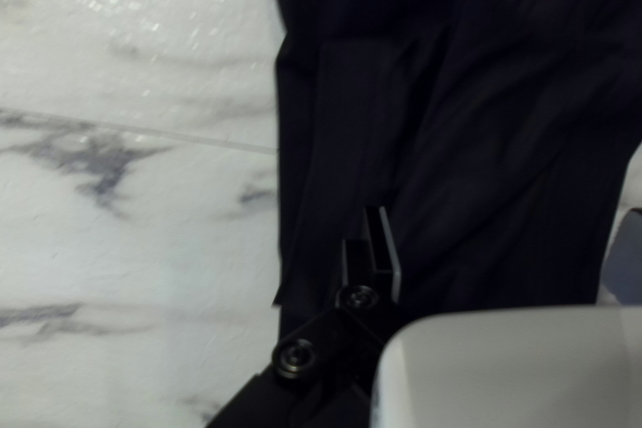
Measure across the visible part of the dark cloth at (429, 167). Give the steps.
Physical size ≈ 18.6 cm
Edge pixels: (279, 167), (626, 167)
Apparent size = 626 - 279 = 347 px
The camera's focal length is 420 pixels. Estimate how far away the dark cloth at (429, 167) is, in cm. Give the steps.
Depth = focal length × physical size / apparent size = 420 × 18.6 / 347 = 22.5 cm
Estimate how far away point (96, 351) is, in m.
0.29
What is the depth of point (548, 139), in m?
0.21
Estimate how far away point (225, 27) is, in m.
0.21
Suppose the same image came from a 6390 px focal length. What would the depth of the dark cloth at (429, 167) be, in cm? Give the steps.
Depth = focal length × physical size / apparent size = 6390 × 18.6 / 347 = 342.5 cm
